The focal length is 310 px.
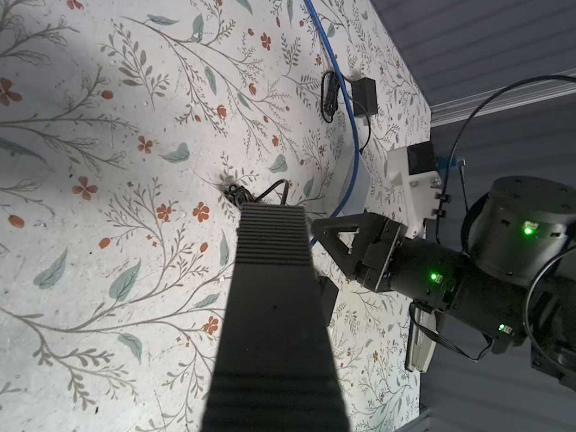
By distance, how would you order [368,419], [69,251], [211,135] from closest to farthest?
[69,251] → [211,135] → [368,419]

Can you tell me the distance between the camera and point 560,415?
24.58 inches

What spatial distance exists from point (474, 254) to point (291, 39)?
30.3 cm

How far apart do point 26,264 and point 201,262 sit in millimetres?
124

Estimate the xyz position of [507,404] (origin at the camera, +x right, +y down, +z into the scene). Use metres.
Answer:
(0.470, 0.381, 0.674)

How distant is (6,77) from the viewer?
0.572ft

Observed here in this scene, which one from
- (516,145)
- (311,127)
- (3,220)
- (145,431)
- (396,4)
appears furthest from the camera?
(516,145)

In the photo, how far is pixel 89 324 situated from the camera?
19.7 centimetres

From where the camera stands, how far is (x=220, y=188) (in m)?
0.292

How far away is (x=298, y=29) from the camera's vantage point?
40.5cm

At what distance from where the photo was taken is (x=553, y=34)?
2.192 feet

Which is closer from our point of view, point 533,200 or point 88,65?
point 88,65

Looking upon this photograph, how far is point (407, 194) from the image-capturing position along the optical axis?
32.3 centimetres

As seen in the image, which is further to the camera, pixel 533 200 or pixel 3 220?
pixel 533 200

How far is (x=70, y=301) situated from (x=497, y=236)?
0.300 m

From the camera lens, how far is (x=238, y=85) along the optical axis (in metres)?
0.319

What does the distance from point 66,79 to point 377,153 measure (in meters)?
0.489

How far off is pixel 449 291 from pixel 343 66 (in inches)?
13.84

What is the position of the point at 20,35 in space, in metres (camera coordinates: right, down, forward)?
(-0.158, -0.099, 0.181)

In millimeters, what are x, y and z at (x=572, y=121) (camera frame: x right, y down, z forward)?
(625, -191, 743)

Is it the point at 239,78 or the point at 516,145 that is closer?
the point at 239,78

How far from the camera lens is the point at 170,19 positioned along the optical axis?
0.262m

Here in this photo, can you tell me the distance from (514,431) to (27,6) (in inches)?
37.61
